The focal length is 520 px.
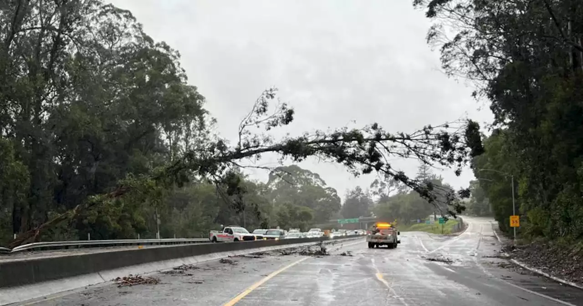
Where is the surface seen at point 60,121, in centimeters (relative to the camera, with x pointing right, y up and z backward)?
(-1755, 237, -3981)

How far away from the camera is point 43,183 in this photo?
42.9 metres

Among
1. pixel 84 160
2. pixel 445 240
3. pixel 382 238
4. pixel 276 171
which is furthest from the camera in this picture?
pixel 445 240

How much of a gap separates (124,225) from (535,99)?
38633 millimetres

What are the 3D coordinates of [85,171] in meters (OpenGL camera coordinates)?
(-19.86, -1.78, -50.53)

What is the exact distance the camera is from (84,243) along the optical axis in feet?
127

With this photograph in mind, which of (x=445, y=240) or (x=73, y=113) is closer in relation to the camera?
(x=73, y=113)

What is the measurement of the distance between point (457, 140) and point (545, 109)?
9527mm

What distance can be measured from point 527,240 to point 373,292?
1364 inches

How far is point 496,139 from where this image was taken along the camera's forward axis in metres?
61.4

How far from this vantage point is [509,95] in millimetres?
31062

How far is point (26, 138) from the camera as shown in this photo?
1574 inches

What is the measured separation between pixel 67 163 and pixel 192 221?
27.6m

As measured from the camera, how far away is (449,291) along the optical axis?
12484 mm

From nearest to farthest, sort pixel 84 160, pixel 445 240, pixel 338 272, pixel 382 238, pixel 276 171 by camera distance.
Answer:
pixel 338 272 < pixel 276 171 < pixel 382 238 < pixel 84 160 < pixel 445 240

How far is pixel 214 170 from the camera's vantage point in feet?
76.2

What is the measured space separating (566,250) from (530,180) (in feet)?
37.0

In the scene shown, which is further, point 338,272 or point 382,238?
point 382,238

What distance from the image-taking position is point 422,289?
42.1 ft

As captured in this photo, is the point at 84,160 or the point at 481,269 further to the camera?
the point at 84,160

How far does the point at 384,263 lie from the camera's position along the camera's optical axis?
2256cm

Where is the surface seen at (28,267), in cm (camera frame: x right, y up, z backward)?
(-501, -219, -998)

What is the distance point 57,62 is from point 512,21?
3083cm
